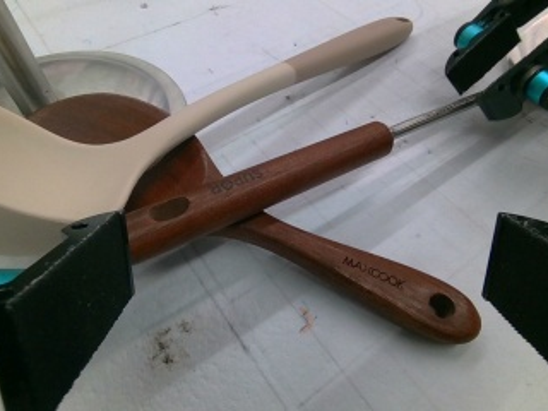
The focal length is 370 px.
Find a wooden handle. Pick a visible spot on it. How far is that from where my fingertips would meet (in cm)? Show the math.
Where the fingertips would meet: at (302, 230), depth ~ 11.4 cm
Wooden handle: at (185, 218), depth ~ 14.7 cm
Ahead = object depth - fingertip depth = 14.7 - 11.4 = 3.3 cm
Right of the fingertips ~ -4.3 cm
Down from the fingertips ~ -0.2 cm
Total distance = sqrt(ahead**2 + right**2 + down**2) = sqrt(3.3**2 + (-4.3)**2 + (-0.2)**2) = 5.4 cm
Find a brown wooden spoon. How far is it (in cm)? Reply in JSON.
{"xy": [98, 119], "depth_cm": 17.8}
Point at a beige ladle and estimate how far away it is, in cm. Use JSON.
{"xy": [7, 182], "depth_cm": 13.9}
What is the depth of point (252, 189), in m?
0.154
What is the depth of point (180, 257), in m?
0.168
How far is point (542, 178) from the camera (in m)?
0.199
